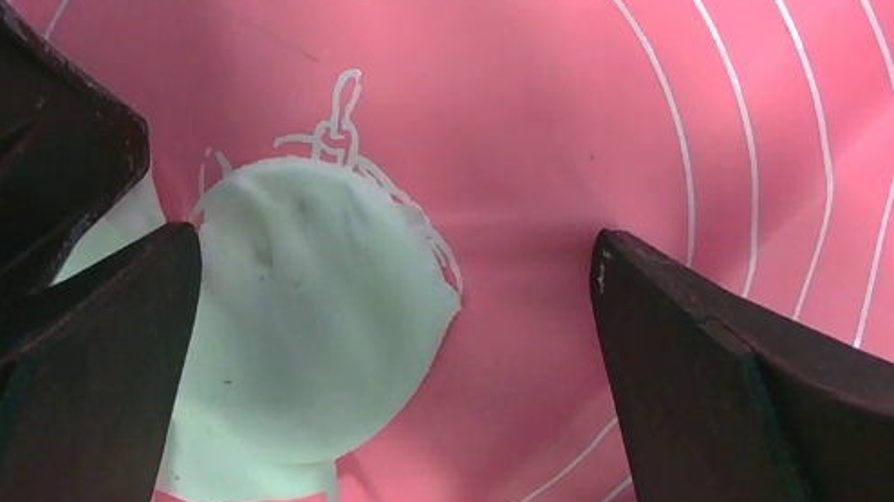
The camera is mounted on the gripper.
How far apart sideways are the gripper tips and the thin white dumpling wrapper at x=329, y=302, and in what direction, in mm? Tell me briefly.
Something like 14 mm to the left.
